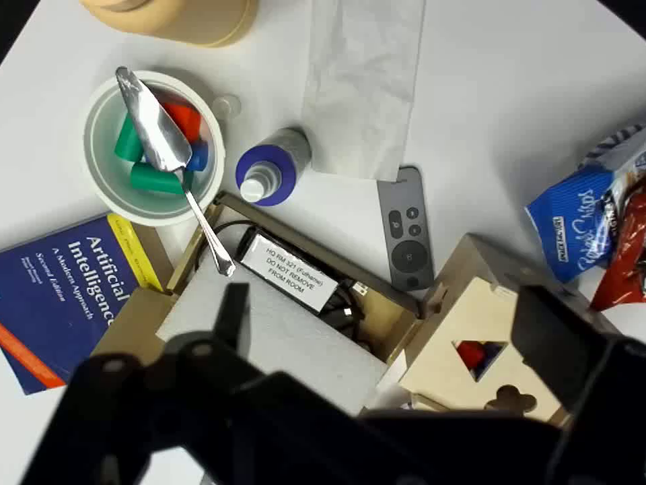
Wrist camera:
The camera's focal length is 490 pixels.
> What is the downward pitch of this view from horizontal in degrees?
About 71 deg.
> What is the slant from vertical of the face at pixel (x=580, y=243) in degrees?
About 84 deg.
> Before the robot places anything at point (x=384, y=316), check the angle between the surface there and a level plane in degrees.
About 3 deg.
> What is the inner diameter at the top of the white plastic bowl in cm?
About 13.9 centimeters.
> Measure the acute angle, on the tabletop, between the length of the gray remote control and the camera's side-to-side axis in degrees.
About 80 deg.
